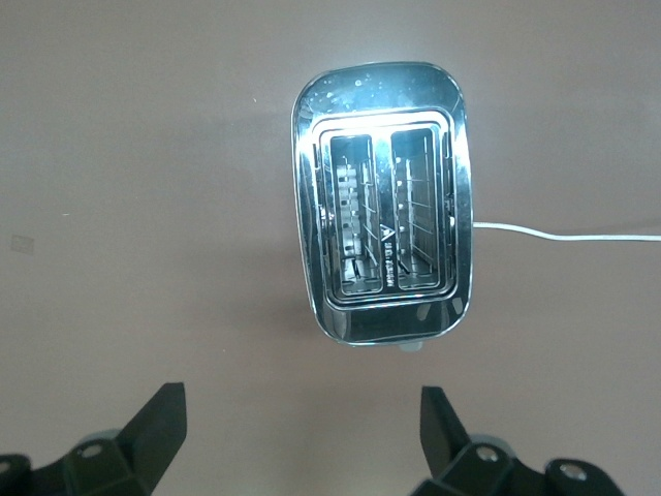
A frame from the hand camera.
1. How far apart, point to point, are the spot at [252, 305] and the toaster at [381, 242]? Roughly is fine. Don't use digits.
Two hundred sixty-three millimetres
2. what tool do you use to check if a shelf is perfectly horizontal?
a spirit level
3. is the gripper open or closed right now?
it's open, with a wide gap between the two fingers.
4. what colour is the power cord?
white
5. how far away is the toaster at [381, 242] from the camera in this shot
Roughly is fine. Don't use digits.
Three hundred fifty-five millimetres
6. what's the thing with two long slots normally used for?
it's used for toasting slices of bread.
